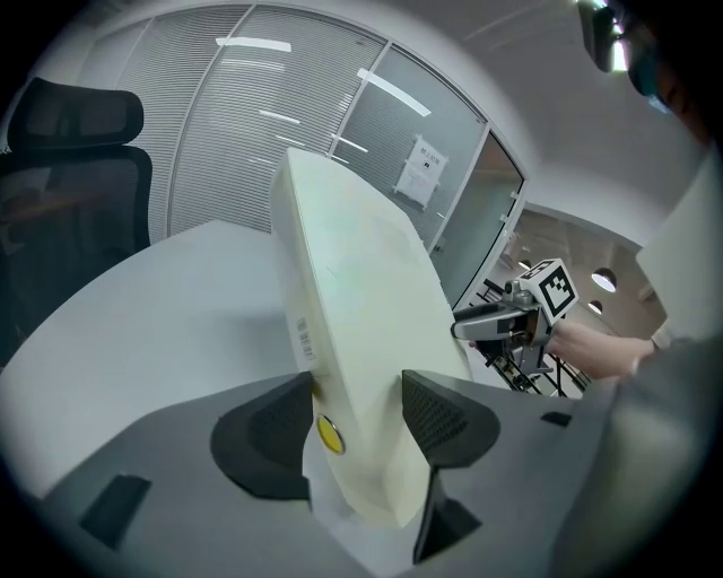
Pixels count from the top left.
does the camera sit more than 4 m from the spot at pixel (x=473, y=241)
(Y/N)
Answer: N
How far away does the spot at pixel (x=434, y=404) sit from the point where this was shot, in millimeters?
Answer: 61 mm
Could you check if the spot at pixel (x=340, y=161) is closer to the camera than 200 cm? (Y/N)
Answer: Y
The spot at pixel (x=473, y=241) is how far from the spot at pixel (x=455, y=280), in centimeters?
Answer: 55.9 cm
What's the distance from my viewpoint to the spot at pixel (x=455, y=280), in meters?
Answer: 2.050 m
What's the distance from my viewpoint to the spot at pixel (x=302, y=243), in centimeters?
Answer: 10.2 cm
